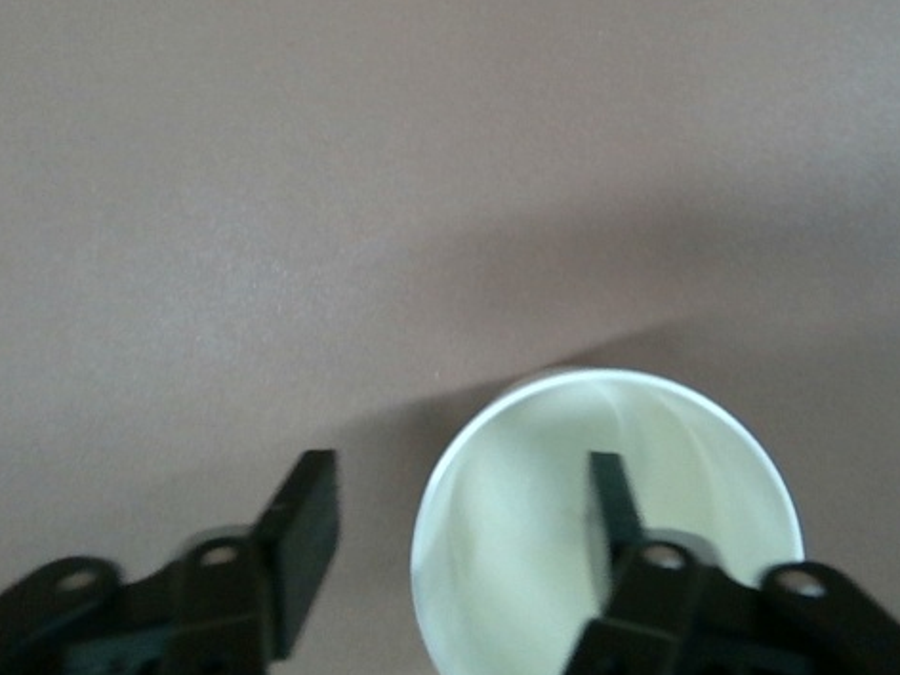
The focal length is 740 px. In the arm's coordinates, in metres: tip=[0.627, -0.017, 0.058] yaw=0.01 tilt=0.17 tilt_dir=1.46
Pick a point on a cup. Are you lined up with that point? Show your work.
Cup: pixel (527, 534)
Where the gripper would land: (464, 483)
Offset right in the picture ≈ 0.017 m
Offset up in the picture ≈ -0.020 m
Picture right, in the arm's axes = (cos(yaw), sin(yaw)) = (cos(0.01), sin(0.01)) = (1.000, 0.010)
Picture up, in the arm's axes = (-sin(yaw), cos(yaw)) = (-0.010, 1.000)
Move = offset right × picture right + offset up × picture up = 0.017 × (1.000, 0.010) + (-0.020) × (-0.010, 1.000) = (0.017, -0.020) m
Goal = tip + move = (0.627, -0.017) + (0.017, -0.020) = (0.644, -0.037) m
Distance to move = √(0.017² + (-0.020)²) = 0.026 m
Lined up (within 0.02 m)? 0.026 ≥ 0.02, so no
